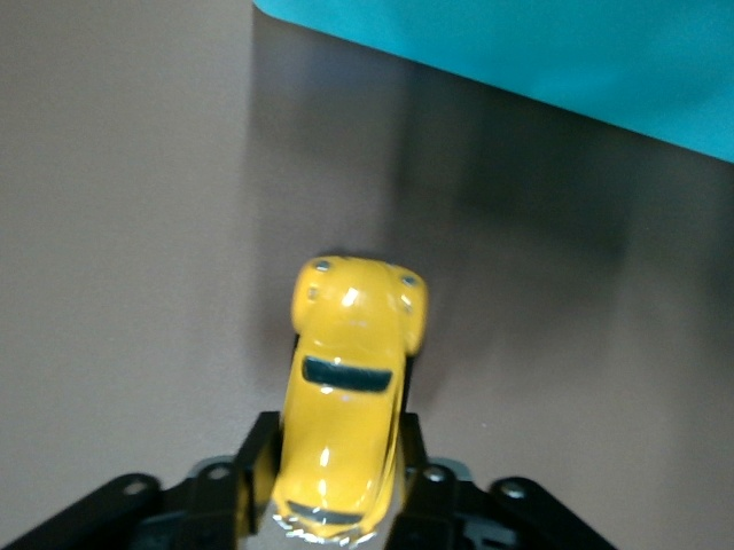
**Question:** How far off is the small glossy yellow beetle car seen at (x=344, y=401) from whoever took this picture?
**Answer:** 14.3 centimeters

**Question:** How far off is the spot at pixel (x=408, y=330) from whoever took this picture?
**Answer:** 15.3 centimeters

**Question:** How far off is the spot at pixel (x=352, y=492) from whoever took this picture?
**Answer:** 14.1 centimeters

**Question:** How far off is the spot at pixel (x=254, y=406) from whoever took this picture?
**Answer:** 18.0 centimeters

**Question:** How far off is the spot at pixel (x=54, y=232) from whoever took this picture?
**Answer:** 17.9 centimeters

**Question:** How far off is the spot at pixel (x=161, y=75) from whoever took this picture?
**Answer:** 17.3 centimeters

